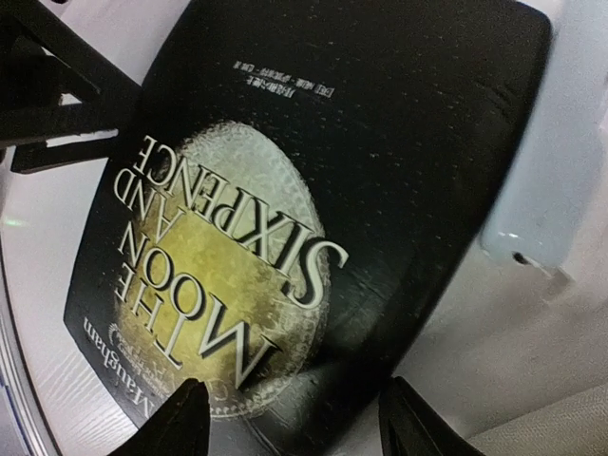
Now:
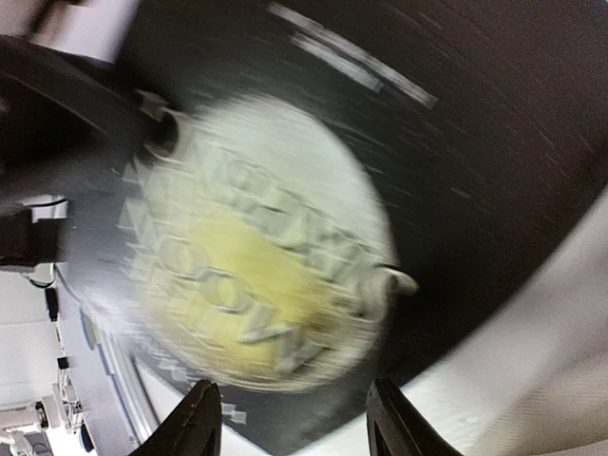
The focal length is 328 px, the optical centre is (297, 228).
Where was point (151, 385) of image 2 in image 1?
[46, 402]
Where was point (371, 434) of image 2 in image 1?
on the gripper
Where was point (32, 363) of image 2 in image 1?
out of view
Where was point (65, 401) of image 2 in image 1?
out of view
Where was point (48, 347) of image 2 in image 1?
out of view
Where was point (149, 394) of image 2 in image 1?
[45, 412]
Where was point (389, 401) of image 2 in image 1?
on the gripper
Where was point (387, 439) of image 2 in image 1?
on the gripper
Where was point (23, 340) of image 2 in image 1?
out of view
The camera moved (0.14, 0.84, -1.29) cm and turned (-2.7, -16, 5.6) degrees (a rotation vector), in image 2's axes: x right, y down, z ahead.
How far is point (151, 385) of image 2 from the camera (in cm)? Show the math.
Same point in image 1: (46, 402)
Lens distortion: too large to triangulate
Estimated depth ≈ 27.5 cm
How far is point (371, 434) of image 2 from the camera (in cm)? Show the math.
Same point in image 1: it moves with the camera, so can't triangulate
Estimated depth ≈ 9.2 cm
